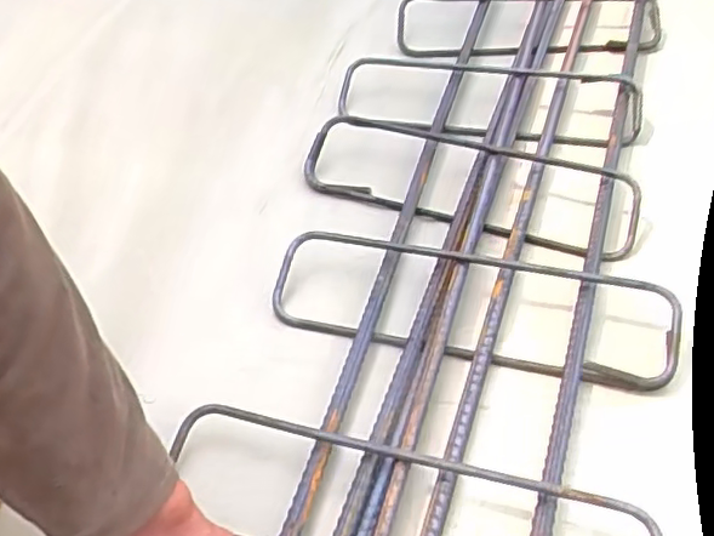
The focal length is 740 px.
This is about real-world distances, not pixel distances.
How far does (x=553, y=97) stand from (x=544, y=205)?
15.5 centimetres

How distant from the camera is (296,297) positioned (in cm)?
60.1

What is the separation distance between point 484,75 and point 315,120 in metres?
0.192

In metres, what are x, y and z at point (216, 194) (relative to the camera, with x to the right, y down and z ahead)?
(-0.127, -0.066, 0.664)

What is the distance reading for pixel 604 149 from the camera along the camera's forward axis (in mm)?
731

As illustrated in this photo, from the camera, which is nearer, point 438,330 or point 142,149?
point 438,330

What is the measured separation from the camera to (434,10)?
952 mm

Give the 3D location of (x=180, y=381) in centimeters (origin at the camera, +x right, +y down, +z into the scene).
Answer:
(-13.3, 8.5, 55.1)

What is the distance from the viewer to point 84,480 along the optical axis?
299mm

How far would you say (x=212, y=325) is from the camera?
0.581 meters

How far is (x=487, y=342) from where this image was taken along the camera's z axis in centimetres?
54.1

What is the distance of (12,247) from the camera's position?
0.267m

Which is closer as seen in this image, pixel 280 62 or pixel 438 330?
pixel 438 330

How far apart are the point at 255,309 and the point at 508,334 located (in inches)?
7.86

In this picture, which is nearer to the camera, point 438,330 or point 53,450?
point 53,450

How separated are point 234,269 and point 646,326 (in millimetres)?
329

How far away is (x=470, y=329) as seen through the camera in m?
0.567

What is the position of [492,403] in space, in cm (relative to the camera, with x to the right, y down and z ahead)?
(9.8, 9.7, 53.1)

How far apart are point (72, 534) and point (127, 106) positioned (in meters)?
0.727

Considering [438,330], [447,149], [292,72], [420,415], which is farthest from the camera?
[292,72]

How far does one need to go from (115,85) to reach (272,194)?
1.266 feet

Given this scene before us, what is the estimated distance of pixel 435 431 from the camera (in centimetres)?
51.3

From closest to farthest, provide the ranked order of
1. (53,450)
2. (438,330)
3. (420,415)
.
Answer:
1. (53,450)
2. (420,415)
3. (438,330)
